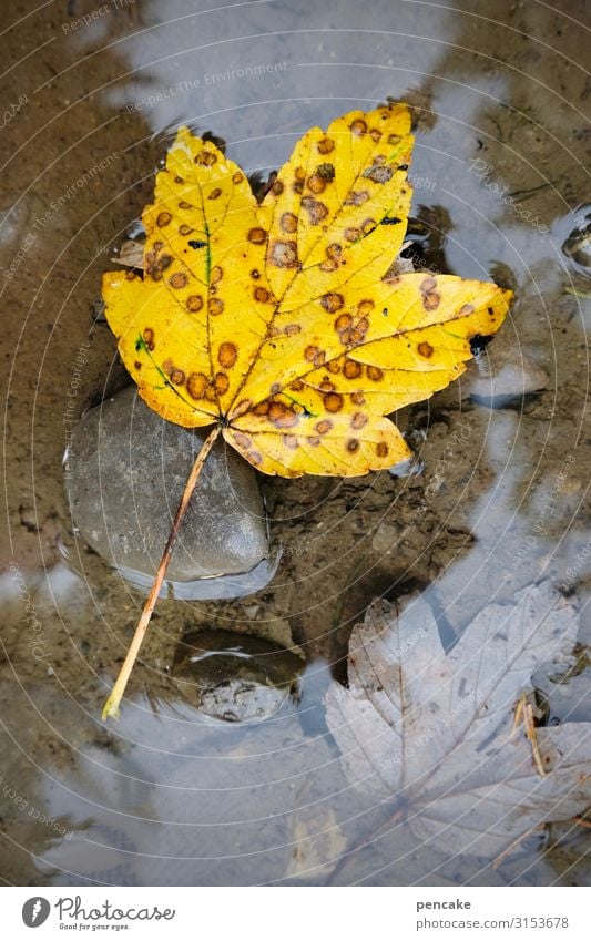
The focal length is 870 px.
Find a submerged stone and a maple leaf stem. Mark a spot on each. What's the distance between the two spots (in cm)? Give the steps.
Submerged stone: at (150, 495), depth ≈ 29.3 cm
Maple leaf stem: at (158, 582), depth ≈ 27.5 cm
Gap in the image plane ≈ 2.7 cm
Depth gap = 29.3 − 27.5 = 1.8 cm
Straight-line distance = √(gap in the image plane² + depth gap²) = √(2.7² + 1.8²) = 3.2 cm
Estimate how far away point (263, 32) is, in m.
0.288
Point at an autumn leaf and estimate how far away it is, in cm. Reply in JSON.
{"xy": [289, 308], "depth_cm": 26.0}
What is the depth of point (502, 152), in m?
0.288
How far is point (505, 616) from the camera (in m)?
0.287
